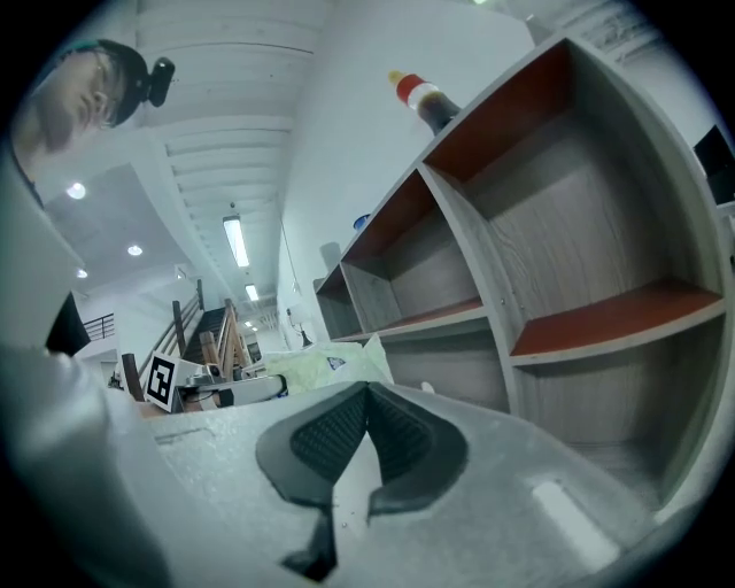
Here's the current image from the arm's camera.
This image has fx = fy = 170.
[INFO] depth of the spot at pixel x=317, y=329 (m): 1.359
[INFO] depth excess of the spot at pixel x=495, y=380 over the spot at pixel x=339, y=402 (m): 0.212
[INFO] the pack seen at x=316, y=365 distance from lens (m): 0.174
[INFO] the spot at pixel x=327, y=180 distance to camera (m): 0.703
